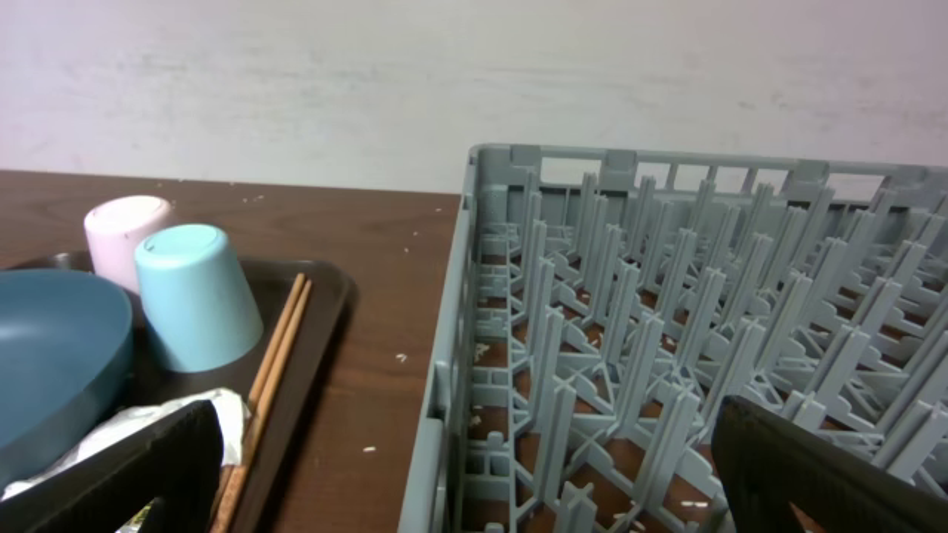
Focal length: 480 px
fingertips to the grey rack at (571,286) along approach axis:
31.5 cm.
side offset the grey rack at (571,286):
8.9 cm right.
